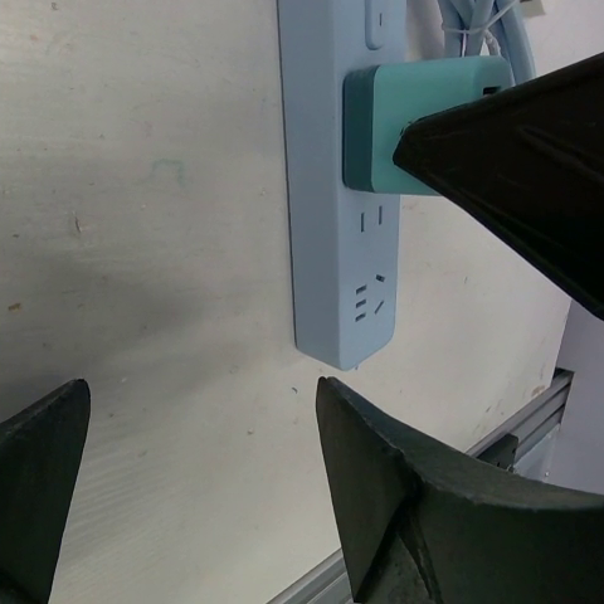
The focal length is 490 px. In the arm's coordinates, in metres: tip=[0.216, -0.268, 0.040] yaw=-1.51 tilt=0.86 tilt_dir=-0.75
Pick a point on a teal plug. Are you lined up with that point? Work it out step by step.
Teal plug: pixel (386, 97)
Going straight down, the gripper lands at: (146, 355)
Error right in the picture ≈ 0.064 m
Error up in the picture ≈ 0.085 m
Picture right, in the arm's axes = (cos(yaw), sin(yaw)) = (cos(-1.51), sin(-1.51)) = (0.061, -0.998)
Picture up, in the arm's axes = (-sin(yaw), cos(yaw)) = (0.998, 0.061)
Move = error right · picture right + error up · picture up = 0.064 · (0.061, -0.998) + 0.085 · (0.998, 0.061) = (0.089, -0.059) m
Goal = tip + move = (0.216, -0.268) + (0.089, -0.059) = (0.305, -0.327) m
Distance to move = √(0.089² + (-0.059)²) = 0.107 m
Lined up (within 0.02 m)? 0.107 ≥ 0.02, so no
